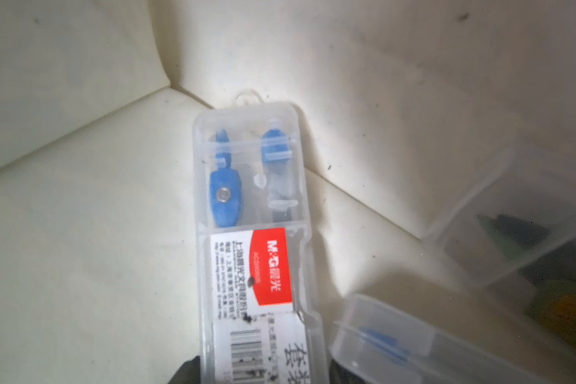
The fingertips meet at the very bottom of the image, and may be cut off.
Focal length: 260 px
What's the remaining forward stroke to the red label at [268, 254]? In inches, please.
Around 0.5 inches.
